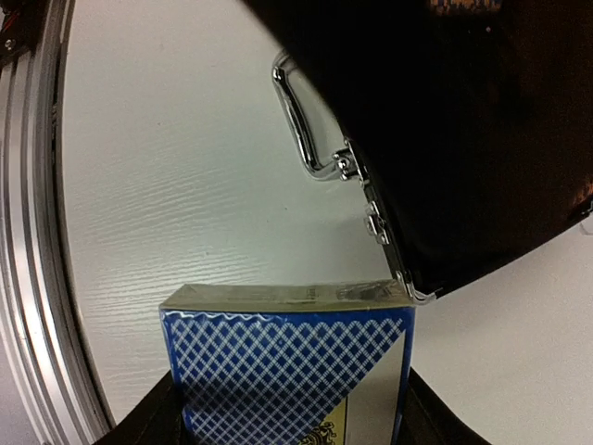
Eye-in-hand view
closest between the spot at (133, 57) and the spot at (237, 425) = the spot at (237, 425)
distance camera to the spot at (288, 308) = 7.3cm
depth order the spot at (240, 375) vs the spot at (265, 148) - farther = the spot at (265, 148)
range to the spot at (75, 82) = 24.0cm
